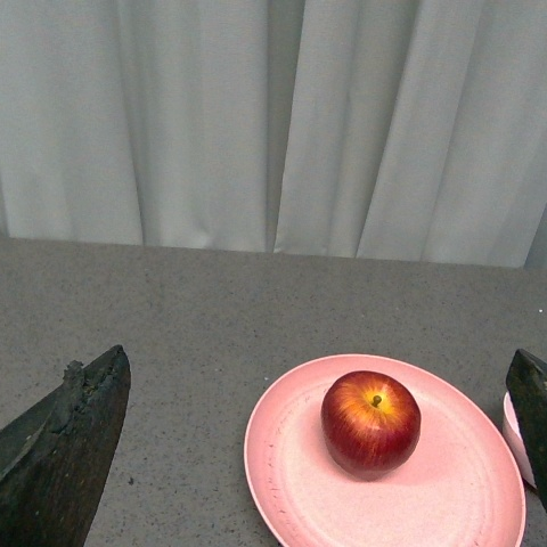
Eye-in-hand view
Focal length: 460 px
(1) I need the width of the apple. Answer in m.
Solution: About 0.081 m across.
